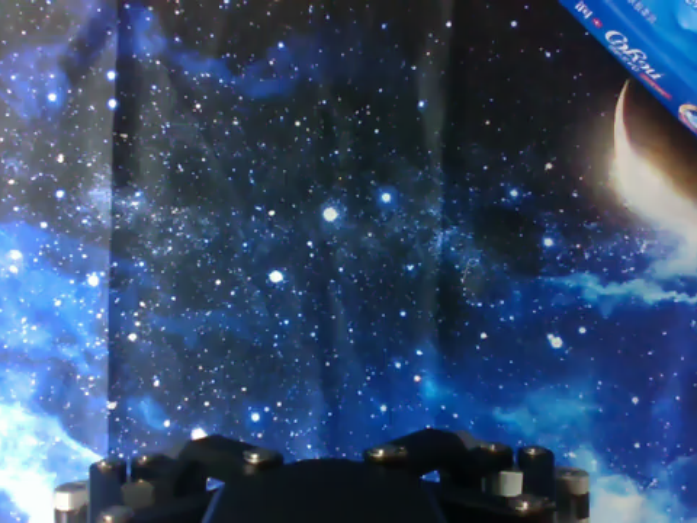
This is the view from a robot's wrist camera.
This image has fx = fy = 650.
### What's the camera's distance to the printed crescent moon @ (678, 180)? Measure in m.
approximately 0.426 m

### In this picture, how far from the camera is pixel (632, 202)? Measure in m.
approximately 0.424 m

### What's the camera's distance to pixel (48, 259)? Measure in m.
approximately 0.412 m

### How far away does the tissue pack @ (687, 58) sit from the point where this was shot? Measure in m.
approximately 0.386 m

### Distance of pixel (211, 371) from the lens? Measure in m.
approximately 0.418 m

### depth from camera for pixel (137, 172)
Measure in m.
approximately 0.414 m

